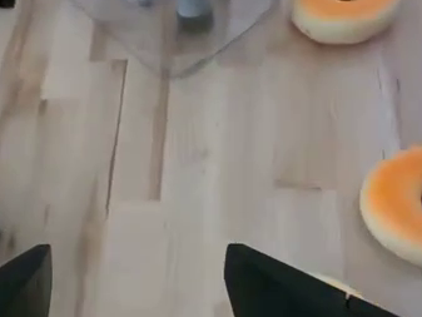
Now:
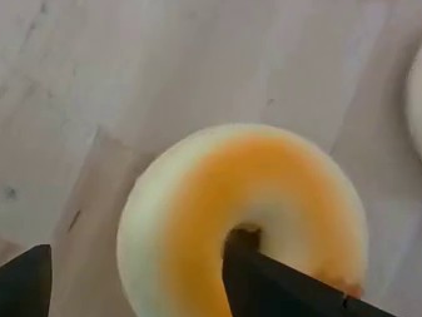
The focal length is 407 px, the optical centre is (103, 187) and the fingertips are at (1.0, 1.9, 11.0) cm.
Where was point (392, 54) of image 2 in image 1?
[350, 209]
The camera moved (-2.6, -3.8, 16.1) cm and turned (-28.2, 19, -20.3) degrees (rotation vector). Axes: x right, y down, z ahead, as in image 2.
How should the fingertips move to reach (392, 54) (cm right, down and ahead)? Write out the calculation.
Same point in image 1: (350, 209)
Lens distortion: small
Corrected for the turn = (350, 209) rotated by (28.2, -19, 20.3) degrees = (213, 69)
Disparity in x = 213 − 392 = -179 px
Pixels from centre = 213 − 103 = 110 px
Depth = (focal length × move right − pixels from centre × move ahead) ÷ disparity = (407 × (-2.6) − 110 × 16.1) ÷ (-179) = (-1058.2 − 1771) ÷ (-179) = -2829.2 ÷ (-179) = 15.8 cm
Right of the camera ≈ 11.4 cm
Down from the camera ≈ -5.2 cm
Offset = (right, down, depth) − fingertips = (11.4, -5.2, 15.8) − (1.0, 1.9, 11.0) = (10.4, -7.1, 4.8) cm
If I closed now, would that point be between the fingertips? no
